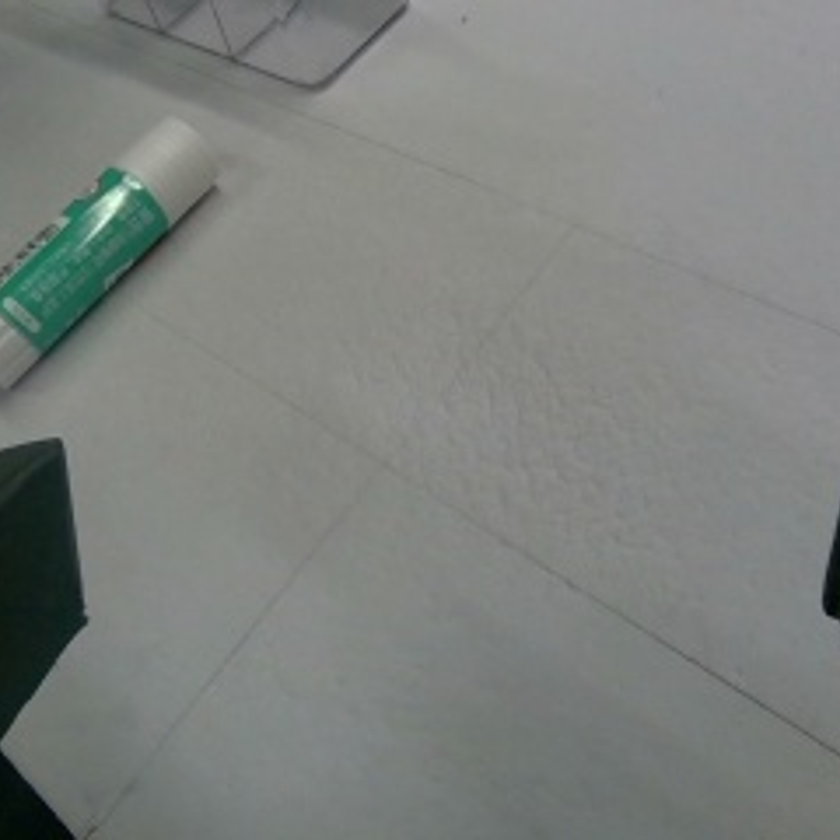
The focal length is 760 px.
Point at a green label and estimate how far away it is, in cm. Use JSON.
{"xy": [78, 253], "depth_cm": 22.2}
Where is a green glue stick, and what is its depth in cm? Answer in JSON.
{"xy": [40, 295], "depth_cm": 21.7}
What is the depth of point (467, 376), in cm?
20.4
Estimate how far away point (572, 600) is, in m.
0.171
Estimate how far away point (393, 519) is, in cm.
18.8
